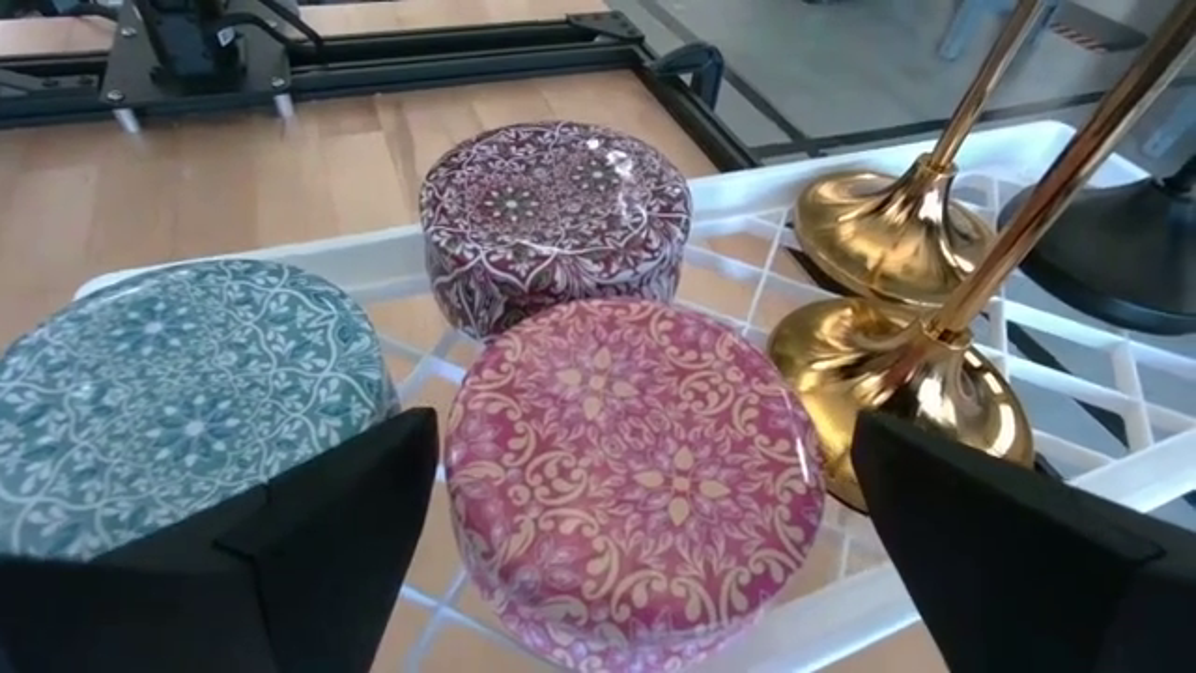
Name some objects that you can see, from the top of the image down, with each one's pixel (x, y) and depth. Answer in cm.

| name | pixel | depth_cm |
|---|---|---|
| pink patterned tin | [518, 221] | 12.4 |
| gold metal candlestick | [905, 238] | 17.9 |
| black candlestick | [1125, 257] | 18.0 |
| white wire basket | [739, 270] | 18.8 |
| gold metal candlestick | [841, 357] | 14.9 |
| pink patterned tin | [632, 483] | 8.8 |

